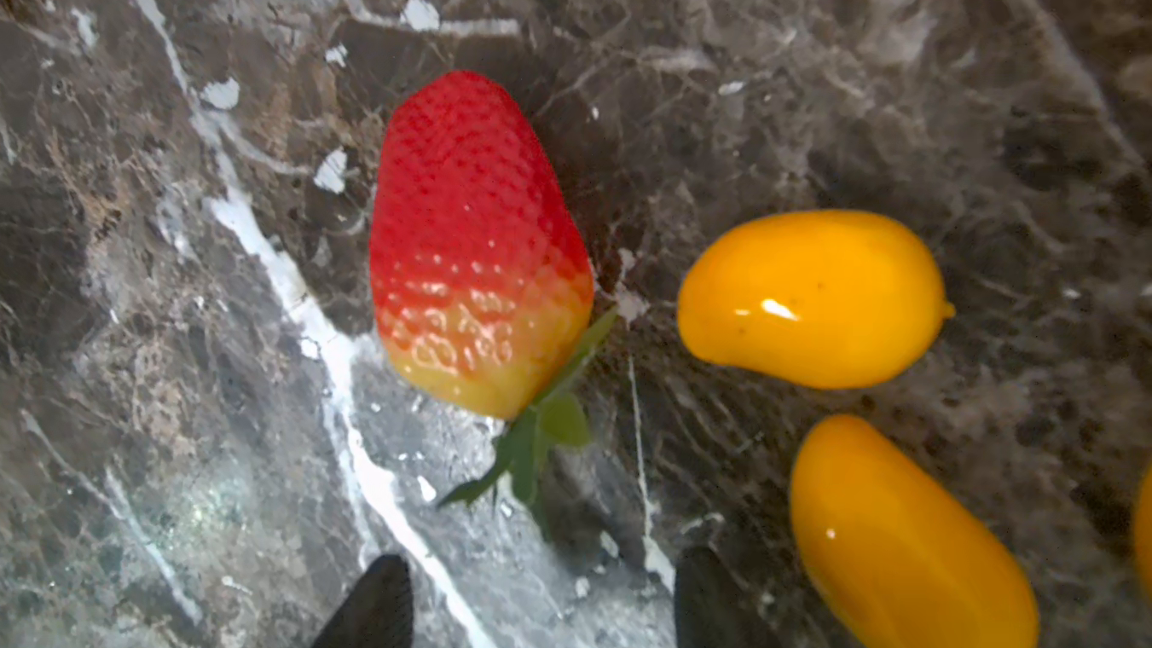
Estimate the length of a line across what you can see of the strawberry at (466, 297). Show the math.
True size ≈ 3.7 cm
Endpoints: (379, 332), (586, 251)
Apparent size = √((586 − 379)² + (332 − 251)²) = 222 px
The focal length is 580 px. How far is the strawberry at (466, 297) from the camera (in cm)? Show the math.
Distance from the camera = focal length × true size / apparent size = 580 × 3.7 / 222 = 9.7 cm
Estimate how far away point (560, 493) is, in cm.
11.9
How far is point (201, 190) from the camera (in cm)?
14.9
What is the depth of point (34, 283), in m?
0.170
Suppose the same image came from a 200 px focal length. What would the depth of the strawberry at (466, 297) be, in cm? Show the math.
Distance from the camera = focal length × true size / apparent size = 200 × 3.7 / 222 = 3.3 cm
